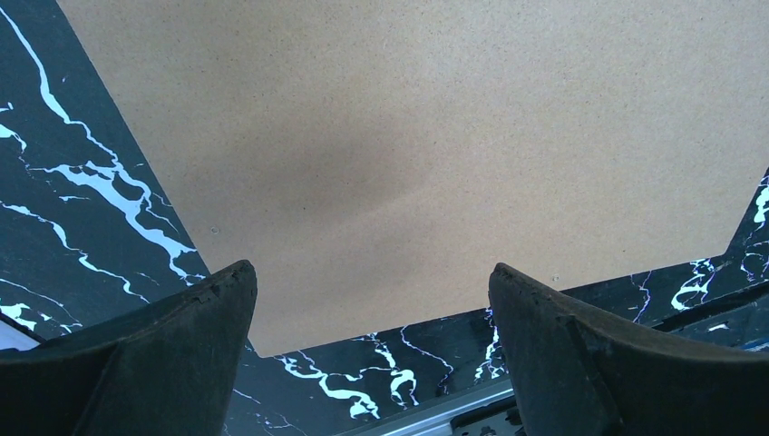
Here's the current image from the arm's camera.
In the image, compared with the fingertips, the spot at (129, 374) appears lower.
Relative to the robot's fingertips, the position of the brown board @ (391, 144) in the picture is higher.
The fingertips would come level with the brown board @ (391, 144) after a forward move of 5.9 centimetres.
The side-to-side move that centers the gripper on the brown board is 0.9 centimetres right.
